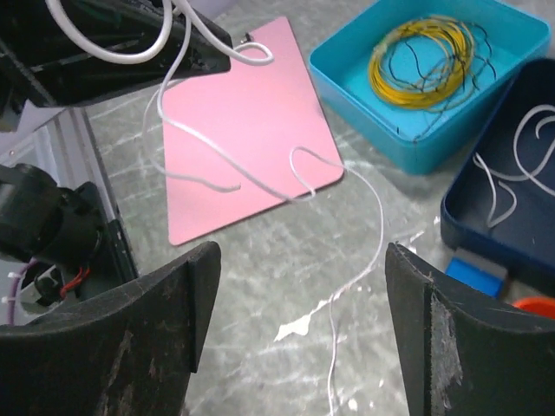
Operator: A hand reaching in from which edge of the photo is more likely to knock the yellow coil, right or left? Format: JSON
Robot: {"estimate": "right"}
Operator: If you stood in front of the camera looking at it, would the yellow coil be on your left? Format: JSON
Robot: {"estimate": "yes"}
